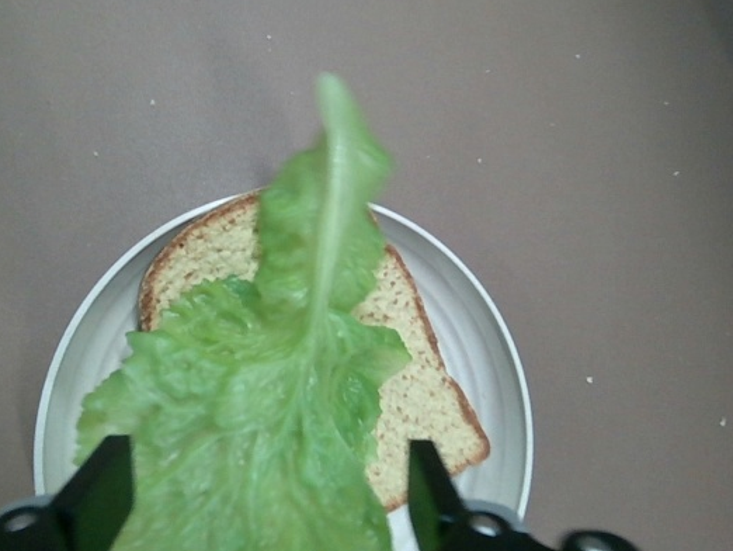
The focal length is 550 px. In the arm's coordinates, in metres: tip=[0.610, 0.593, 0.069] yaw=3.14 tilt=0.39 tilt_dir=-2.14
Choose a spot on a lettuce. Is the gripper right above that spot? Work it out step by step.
Lettuce: pixel (247, 408)
Spot straight below the gripper: (263, 448)
Offset right in the picture ≈ -0.005 m
Offset up in the picture ≈ 0.013 m
Picture right, in the arm's axes = (cos(yaw), sin(yaw)) = (cos(3.14), sin(3.14)) = (-1.000, 0.002)
Picture up, in the arm's axes = (-sin(yaw), cos(yaw)) = (-0.002, -1.000)
Move = offset right × picture right + offset up × picture up = -0.005 × (-1.000, 0.002) + 0.013 × (-0.002, -1.000) = (0.005, -0.013) m
Goal = tip + move = (0.610, 0.593) + (0.005, -0.013) = (0.615, 0.580) m
Distance to move = √(0.005² + (-0.013)²) = 0.014 m
Lined up (within 0.02 m)? 0.014 < 0.02, so yes
